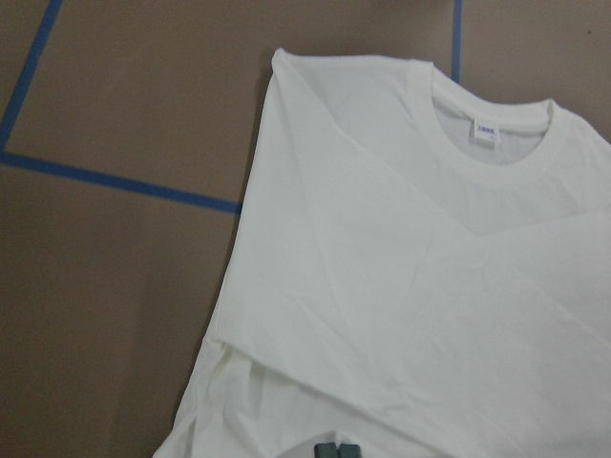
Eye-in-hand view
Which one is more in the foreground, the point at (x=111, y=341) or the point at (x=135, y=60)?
the point at (x=111, y=341)
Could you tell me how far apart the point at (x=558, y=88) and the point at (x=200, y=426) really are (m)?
0.541m
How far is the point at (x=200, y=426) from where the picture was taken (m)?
0.311m
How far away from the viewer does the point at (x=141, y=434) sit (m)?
0.305m
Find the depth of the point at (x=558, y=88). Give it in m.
0.537m
